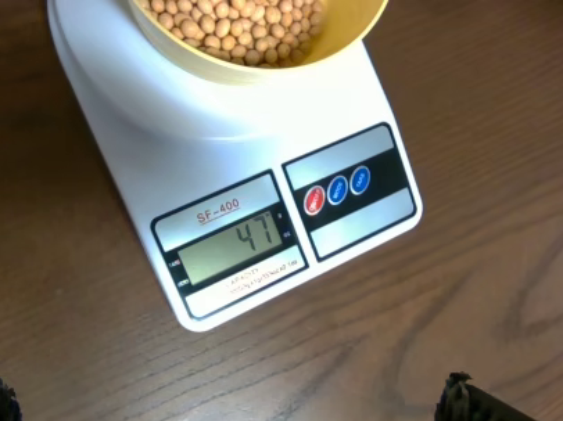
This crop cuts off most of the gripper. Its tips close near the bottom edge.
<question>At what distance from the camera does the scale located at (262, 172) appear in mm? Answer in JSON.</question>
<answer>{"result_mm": 228}</answer>
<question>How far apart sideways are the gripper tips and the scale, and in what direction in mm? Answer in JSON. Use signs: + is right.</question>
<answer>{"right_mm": 16}</answer>
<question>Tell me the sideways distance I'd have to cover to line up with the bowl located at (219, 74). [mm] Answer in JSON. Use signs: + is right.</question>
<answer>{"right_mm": -4}</answer>
